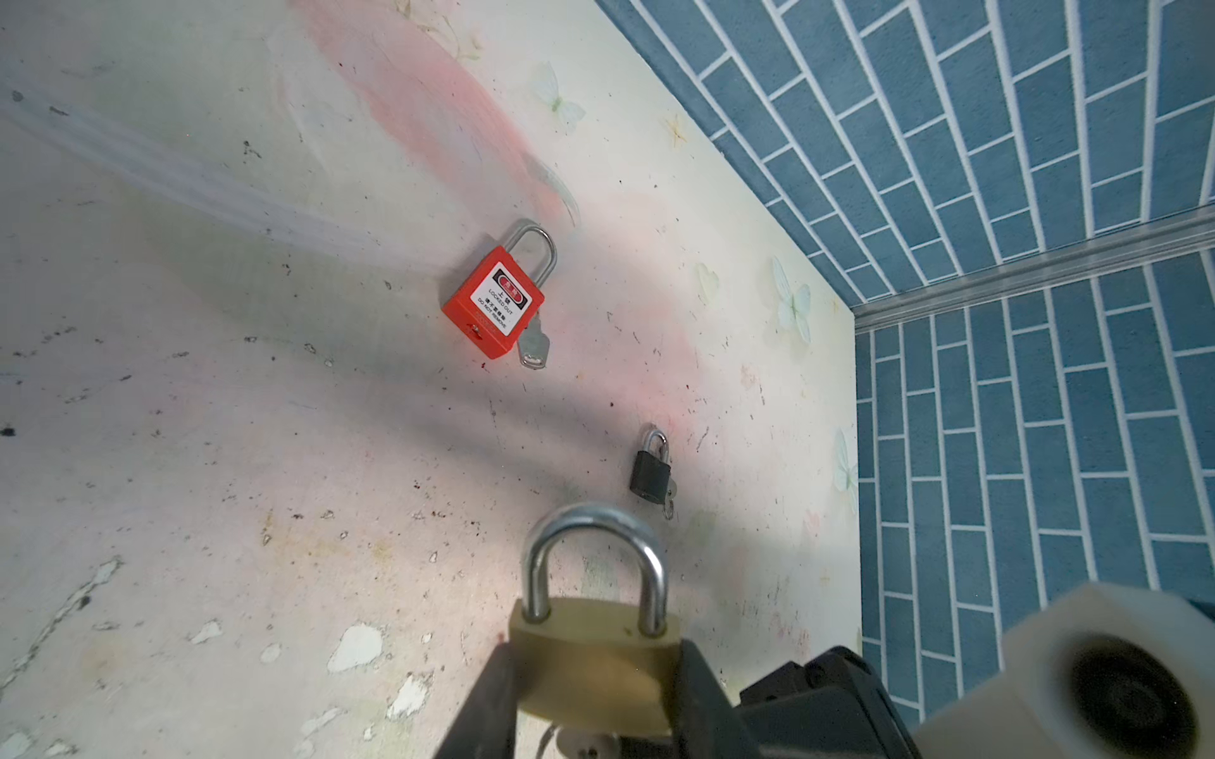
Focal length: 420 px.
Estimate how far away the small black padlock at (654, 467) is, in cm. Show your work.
True size ≈ 5.7 cm
Endpoints: (648, 501), (661, 430)
Size in the image = sqrt((661 - 648)^2 + (501 - 430)^2) = 72 px
Distance = focal length * true size / size in the image = 420 * 5.7 / 72 = 33.2 cm
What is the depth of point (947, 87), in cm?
40.0
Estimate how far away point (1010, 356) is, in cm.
58.1
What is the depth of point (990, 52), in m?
0.370
